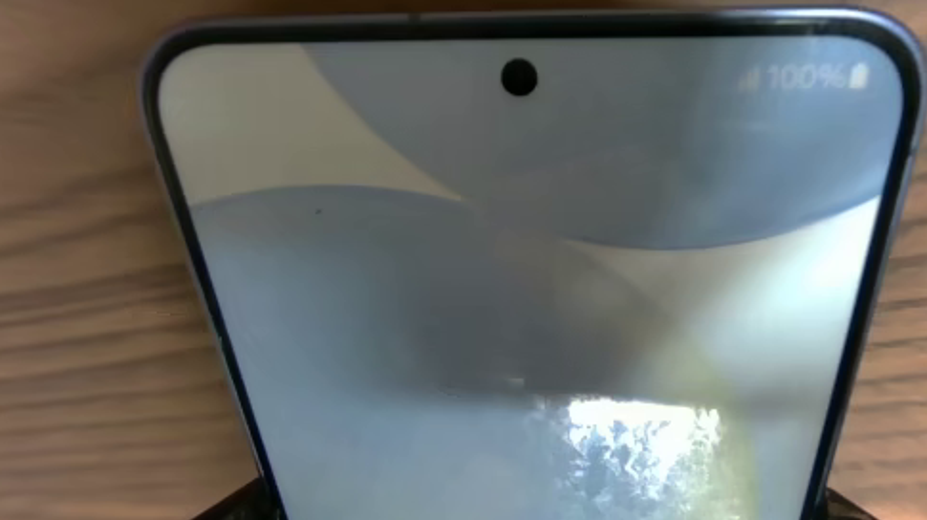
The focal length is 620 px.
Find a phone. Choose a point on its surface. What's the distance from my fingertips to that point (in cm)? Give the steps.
Where the fingertips would meet: at (547, 515), depth: about 9.5 cm
Phone: at (538, 216), depth: about 6.2 cm
Forward = object depth - fingertip depth = 6.2 - 9.5 = -3.3 cm
Right of the fingertips: about -0.1 cm
Down from the fingertips: about -4.2 cm
Straight-line distance = sqrt(forward^2 + right^2 + down^2) = sqrt((-3.3)^2 + (-0.1)^2 + (-4.2)^2) = 5.3 cm
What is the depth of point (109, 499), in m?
0.124
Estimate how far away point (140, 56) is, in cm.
8.0
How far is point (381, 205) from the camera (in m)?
0.063
